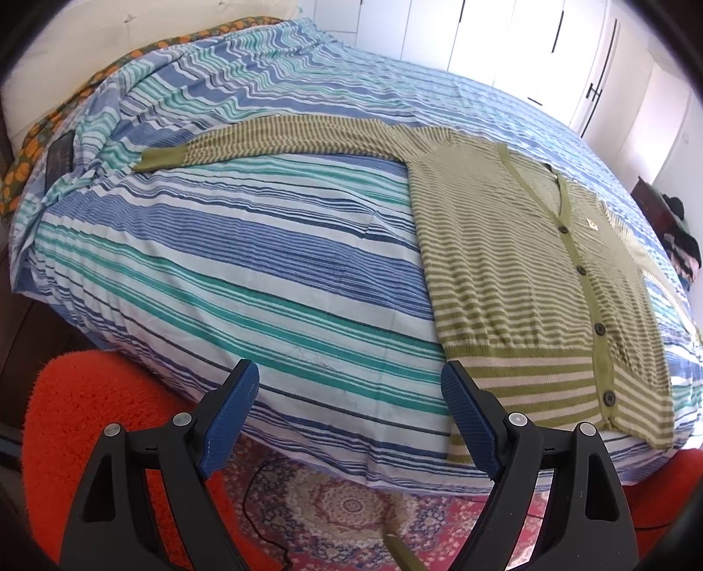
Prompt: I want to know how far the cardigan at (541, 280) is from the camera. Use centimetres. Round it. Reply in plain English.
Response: The depth of the cardigan at (541, 280) is 22 centimeters.

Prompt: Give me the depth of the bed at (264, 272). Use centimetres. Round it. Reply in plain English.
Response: By my estimate, the bed at (264, 272) is 20 centimeters from the camera.

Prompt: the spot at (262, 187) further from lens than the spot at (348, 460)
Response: Yes

